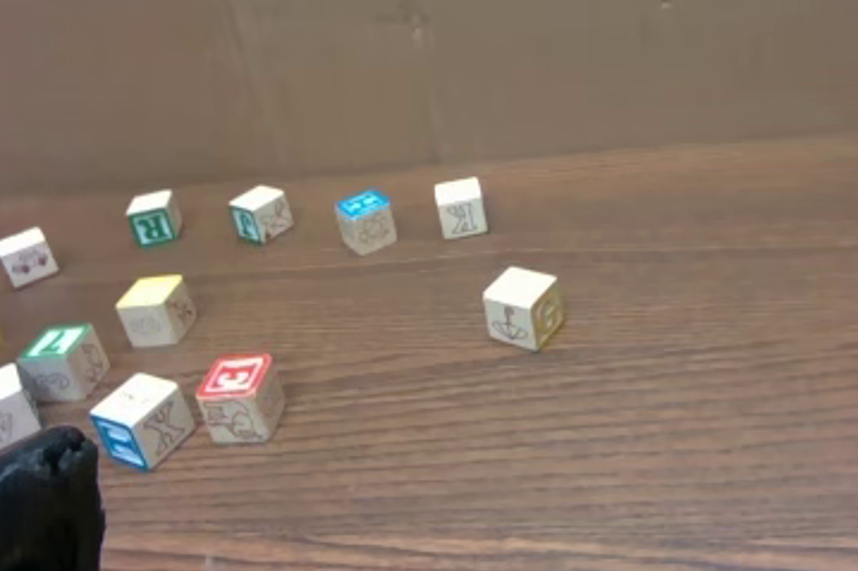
Q1. Suppose the green-bordered white cube @ x=63, y=361 gets flicked horizontally so it crosses the whole picture before leaving. Does it go right or left?
A1. right

Q2. If this photo were printed on thin paper, held up to a light and viewed from the back, on which side would the red-faced cube @ x=242, y=390 be: right or left?
A2. right

Q3. Which direction should the green-bordered white cube @ x=63, y=361 be nudged, left or right, to bring it sideways toward the red-faced cube @ x=242, y=390 in the picture?
A3. right

